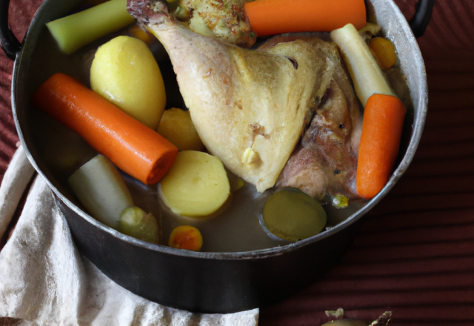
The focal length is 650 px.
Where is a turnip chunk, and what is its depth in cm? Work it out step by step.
Location: (101, 190)
Endpoints: (85, 164), (118, 221)
Size in the image = √((118 − 85)² + (221 − 164)²) = 66 px
Actual size ≈ 4.1 cm
Distance = focal length × actual size / size in the image = 650 × 4.1 / 66 = 40.4 cm
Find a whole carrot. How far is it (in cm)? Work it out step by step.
Location: (106, 128)
Endpoints: (42, 85), (167, 170)
Size in the image = √((167 − 42)² + (170 − 85)²) = 151 px
Actual size ≈ 9.4 cm
Distance = focal length × actual size / size in the image = 650 × 9.4 / 151 = 40.5 cm
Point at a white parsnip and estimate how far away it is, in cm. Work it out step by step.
Location: (361, 64)
Endpoints: (341, 28), (377, 93)
Size in the image = √((377 − 341)² + (93 − 28)²) = 74 px
Actual size ≈ 4.9 cm
Distance = focal length × actual size / size in the image = 650 × 4.9 / 74 = 43.0 cm
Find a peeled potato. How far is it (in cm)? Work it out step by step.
Location: (129, 79)
Endpoints: (105, 44), (158, 123)
Size in the image = √((158 − 105)² + (123 − 44)²) = 95 px
Actual size ≈ 6.1 cm
Distance = focal length × actual size / size in the image = 650 × 6.1 / 95 = 41.7 cm
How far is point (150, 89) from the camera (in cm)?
42.0
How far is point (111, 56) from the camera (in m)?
0.418
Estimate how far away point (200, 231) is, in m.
0.399
